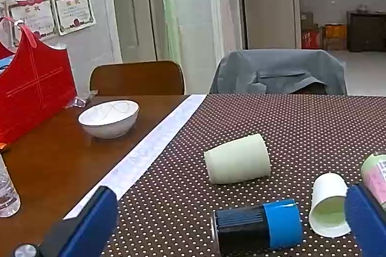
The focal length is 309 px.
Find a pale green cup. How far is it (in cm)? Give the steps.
Location: (237, 158)
Edge pixels: (206, 166), (268, 154)
Apparent span = √((268 − 206)² + (166 − 154)²) = 63 px
Actual span ≈ 11.0 cm
Depth = focal length × actual span ÷ apparent span = 309 × 11.0 ÷ 63 = 54.0 cm
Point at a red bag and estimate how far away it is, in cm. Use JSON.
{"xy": [20, 86], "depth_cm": 80.2}
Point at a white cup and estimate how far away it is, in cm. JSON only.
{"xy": [328, 205], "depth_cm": 39.5}
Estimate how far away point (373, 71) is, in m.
3.66
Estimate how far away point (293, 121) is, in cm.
77.1
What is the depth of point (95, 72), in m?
1.28
